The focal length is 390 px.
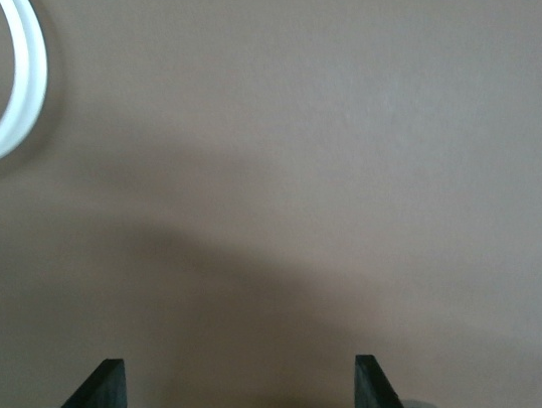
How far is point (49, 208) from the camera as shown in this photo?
28.5 cm

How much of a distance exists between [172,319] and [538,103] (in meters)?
0.324

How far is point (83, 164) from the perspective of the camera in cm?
28.0

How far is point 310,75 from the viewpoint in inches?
10.86

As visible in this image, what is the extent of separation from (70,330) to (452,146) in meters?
0.330

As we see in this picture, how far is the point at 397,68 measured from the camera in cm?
27.8

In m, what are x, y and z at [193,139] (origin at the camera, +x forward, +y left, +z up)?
(0.281, 0.056, 0.046)

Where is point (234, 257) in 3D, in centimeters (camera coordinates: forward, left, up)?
(30.2, 2.8, -4.2)

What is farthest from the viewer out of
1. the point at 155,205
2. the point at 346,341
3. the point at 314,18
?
the point at 346,341

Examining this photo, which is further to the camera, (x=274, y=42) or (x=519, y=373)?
(x=519, y=373)

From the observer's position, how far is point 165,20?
263 millimetres

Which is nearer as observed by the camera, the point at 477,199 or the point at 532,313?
the point at 477,199

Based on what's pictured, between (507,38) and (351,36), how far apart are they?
111 millimetres

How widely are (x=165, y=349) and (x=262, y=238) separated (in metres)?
0.124

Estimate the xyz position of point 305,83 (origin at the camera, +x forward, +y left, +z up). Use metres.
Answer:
(0.277, -0.024, 0.085)

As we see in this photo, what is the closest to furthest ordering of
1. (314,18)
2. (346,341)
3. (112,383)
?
1. (112,383)
2. (314,18)
3. (346,341)

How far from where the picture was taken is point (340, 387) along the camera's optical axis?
0.333 meters

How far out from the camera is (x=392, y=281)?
0.313 m

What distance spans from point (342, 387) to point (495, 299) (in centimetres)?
14.9

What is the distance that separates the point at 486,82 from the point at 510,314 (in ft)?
0.630

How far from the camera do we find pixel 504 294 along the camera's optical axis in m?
0.321

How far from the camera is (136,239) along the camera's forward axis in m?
0.294

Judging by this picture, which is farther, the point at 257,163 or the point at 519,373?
the point at 519,373
